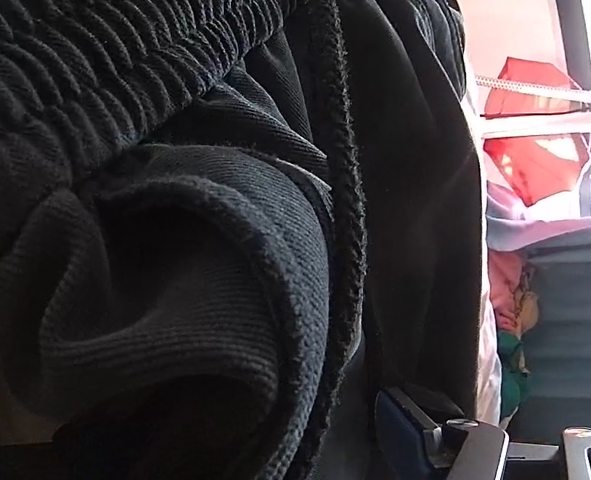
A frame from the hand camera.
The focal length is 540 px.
### Distance of the surface at (549,301) from the lens, in metres? Tell me briefly.
About 1.85 metres from the camera.

### how far is it the surface at (583,316) to the surface at (557,226)
Use metres. Tell me briefly.
Looks like 0.49 metres.

### what is distance of the surface at (583,316) to the camera
Use metres. Tell me briefly.
1.81 metres, roughly.

### How far back from the lens is the surface at (506,74), in metres? Tell me briefly.
Estimated at 1.47 metres.

### From the surface at (581,316), how far is the surface at (506,74), in metres? Tell me briefly.
That's roughly 0.95 metres.

### I wonder if the surface at (581,316) is further away from the camera than the surface at (557,226).
yes

